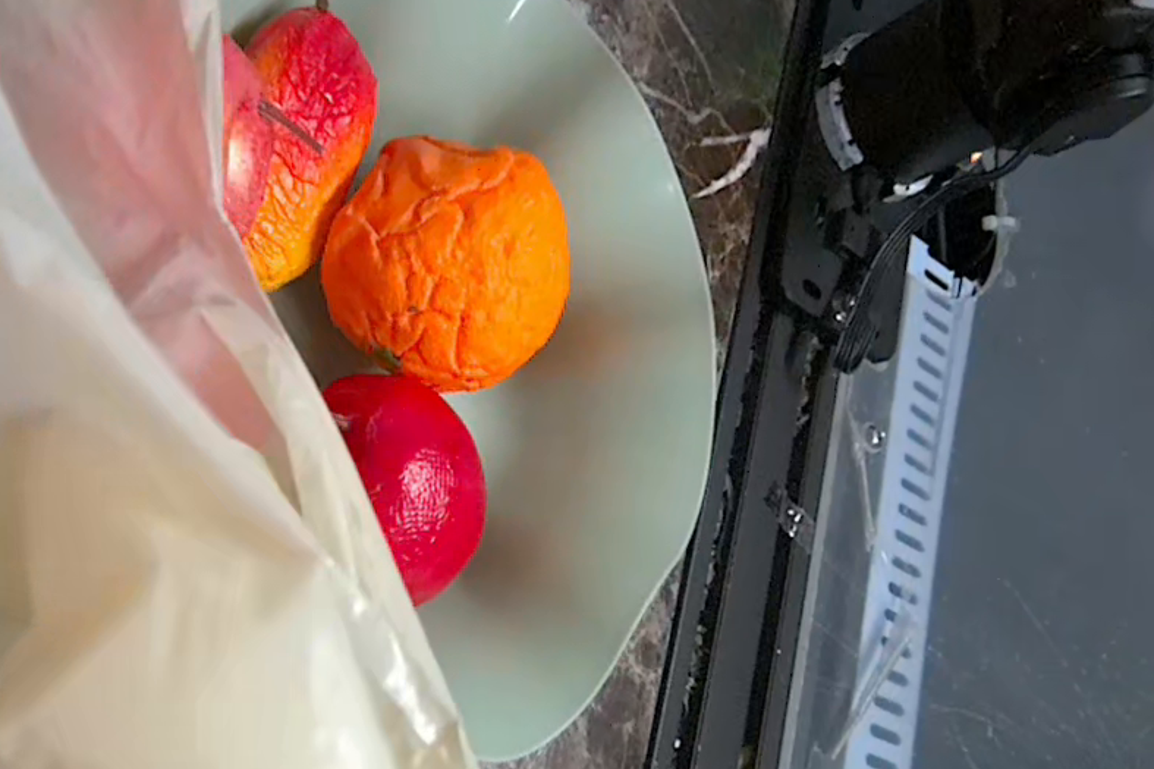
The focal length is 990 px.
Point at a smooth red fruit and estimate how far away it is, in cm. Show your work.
Location: (411, 446)
Edges: (379, 374), (462, 568)
Size in the image = √((462 − 379)² + (568 − 374)²) = 211 px
True size ≈ 5.2 cm
Distance = focal length × true size ÷ size in the image = 990 × 5.2 ÷ 211 = 24.4 cm
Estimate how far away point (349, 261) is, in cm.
26.3
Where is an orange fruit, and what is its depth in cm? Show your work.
Location: (450, 245)
Edges: (323, 249), (569, 282)
Size in the image = √((569 − 323)² + (282 − 249)²) = 248 px
True size ≈ 6.7 cm
Distance = focal length × true size ÷ size in the image = 990 × 6.7 ÷ 248 = 26.7 cm
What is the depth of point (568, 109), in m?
0.299
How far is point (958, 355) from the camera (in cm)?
45.7
